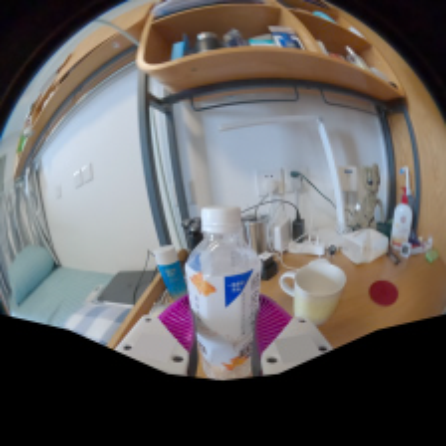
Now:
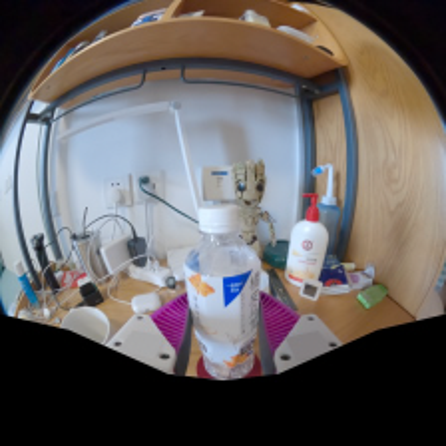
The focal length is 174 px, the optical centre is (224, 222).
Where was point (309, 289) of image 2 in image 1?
[405, 249]
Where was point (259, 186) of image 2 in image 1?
[378, 181]
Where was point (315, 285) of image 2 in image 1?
[407, 246]
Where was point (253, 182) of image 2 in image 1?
[375, 178]
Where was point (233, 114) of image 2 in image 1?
[345, 126]
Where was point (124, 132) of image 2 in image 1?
[271, 133]
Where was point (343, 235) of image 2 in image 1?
[415, 217]
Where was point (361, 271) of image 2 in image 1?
[425, 242]
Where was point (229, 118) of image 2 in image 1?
[343, 129]
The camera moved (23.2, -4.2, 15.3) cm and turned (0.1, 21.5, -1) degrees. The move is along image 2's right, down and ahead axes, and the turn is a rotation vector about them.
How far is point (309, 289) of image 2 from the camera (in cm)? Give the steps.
In image 1: (405, 249)
Lens distortion: too large to triangulate
Estimated depth ~ 30.0 cm
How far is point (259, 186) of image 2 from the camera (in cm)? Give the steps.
In image 1: (378, 181)
Lens distortion: too large to triangulate
Estimated depth ~ 32.6 cm
